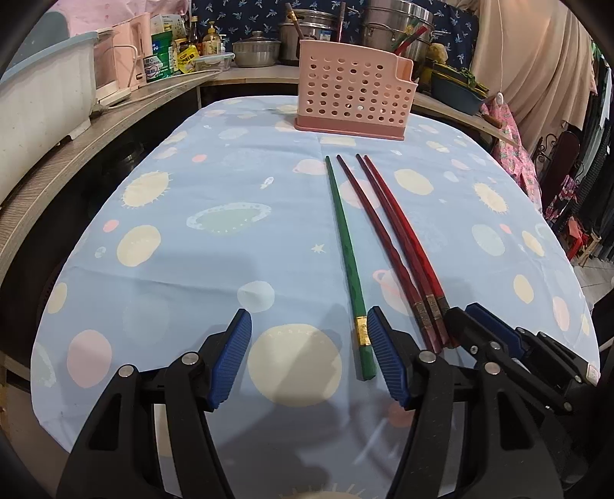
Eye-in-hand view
**Question:** Find out if the green chopstick @ (x=344, y=245) is farther than 40 centimetres from the camera
Return a boolean.
**Answer:** False

**Question:** Which is at a greater distance from the camera, the light blue tablecloth @ (x=191, y=268) or the surface at (x=487, y=261)? Reply in plain English.
**Answer:** The surface at (x=487, y=261), it's more distant.

**Question:** please estimate depth for the surface at (x=259, y=51)
Reply in plain English.
**Answer:** Its depth is about 61.5 centimetres.

**Question:** Between the surface at (x=487, y=261) and the green chopstick @ (x=344, y=245), how far is it? Reply in plain English.
**Answer:** It comes to 15.0 centimetres.

**Question:** Need depth of the surface at (x=285, y=239) from the camera. Reply in plain English.
**Answer:** It's about 18.3 centimetres away.

**Question:** Give me the depth of the surface at (x=272, y=399). Reply in plain English.
**Answer:** 10.9 centimetres, roughly.

**Question:** Distance from camera: which is greater, the surface at (x=329, y=161) or the surface at (x=321, y=327)? Reply in plain English.
**Answer:** The surface at (x=329, y=161) is farther.

